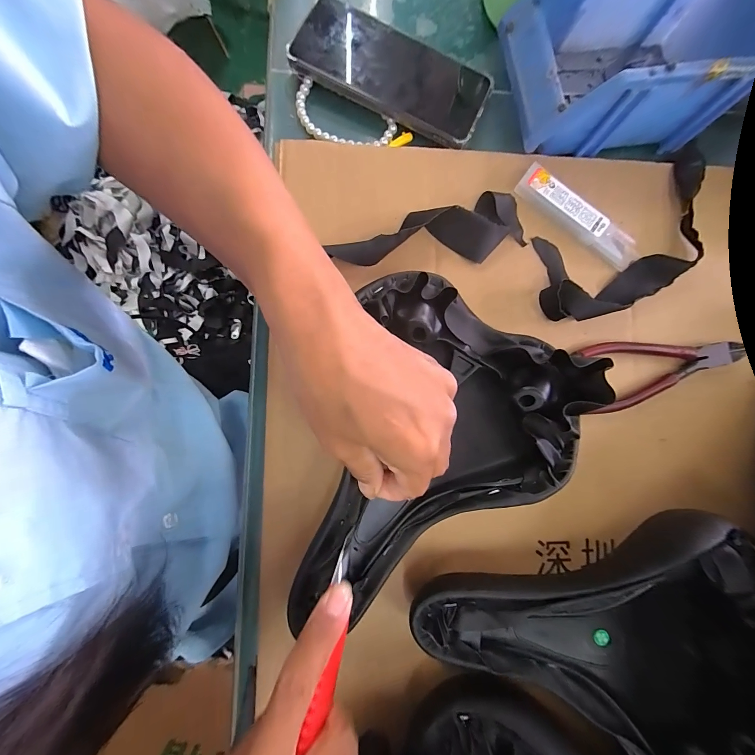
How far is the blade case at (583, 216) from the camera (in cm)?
26.5
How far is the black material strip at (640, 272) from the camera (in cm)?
26.8
